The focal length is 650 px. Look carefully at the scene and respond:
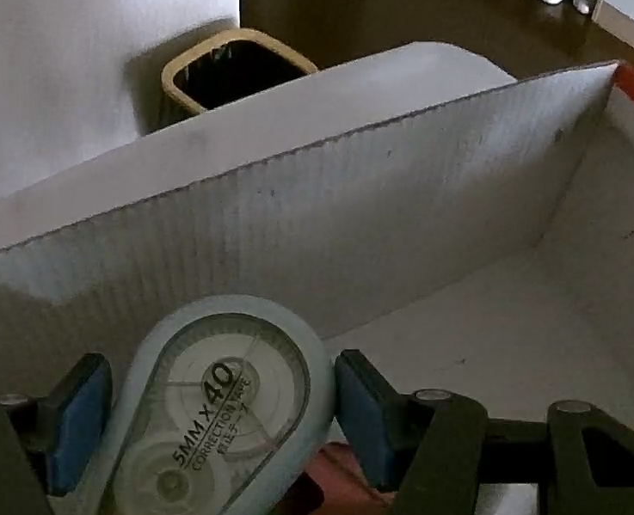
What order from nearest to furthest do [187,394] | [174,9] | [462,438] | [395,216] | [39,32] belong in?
[462,438] → [187,394] → [395,216] → [39,32] → [174,9]

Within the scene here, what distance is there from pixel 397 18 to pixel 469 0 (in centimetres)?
26.9

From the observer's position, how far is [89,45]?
96.8 centimetres

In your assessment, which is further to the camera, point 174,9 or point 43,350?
point 174,9

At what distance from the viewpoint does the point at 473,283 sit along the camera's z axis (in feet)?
0.882

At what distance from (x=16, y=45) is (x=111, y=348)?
2.867 ft

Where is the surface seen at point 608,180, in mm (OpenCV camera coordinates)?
(113, -27, 228)

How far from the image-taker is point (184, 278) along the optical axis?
6.76 inches

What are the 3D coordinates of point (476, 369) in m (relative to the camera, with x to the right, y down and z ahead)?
(0.063, 0.044, 0.246)

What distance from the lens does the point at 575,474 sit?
0.075 meters

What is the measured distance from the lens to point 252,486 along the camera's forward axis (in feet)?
0.373

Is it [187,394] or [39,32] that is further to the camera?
[39,32]

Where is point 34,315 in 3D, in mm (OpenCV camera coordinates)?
(-71, 15, 151)

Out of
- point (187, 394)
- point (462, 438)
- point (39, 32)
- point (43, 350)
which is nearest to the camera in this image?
point (462, 438)

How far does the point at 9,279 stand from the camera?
0.455 ft

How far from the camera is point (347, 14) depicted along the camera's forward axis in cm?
166.5

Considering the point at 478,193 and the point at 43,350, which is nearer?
the point at 43,350

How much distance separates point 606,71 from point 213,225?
14.5 centimetres

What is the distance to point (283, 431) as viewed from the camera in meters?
0.121

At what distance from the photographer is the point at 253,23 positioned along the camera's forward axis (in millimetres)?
1598

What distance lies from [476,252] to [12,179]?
1011 mm

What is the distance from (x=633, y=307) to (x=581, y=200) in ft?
0.158

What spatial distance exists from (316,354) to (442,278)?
0.461 ft
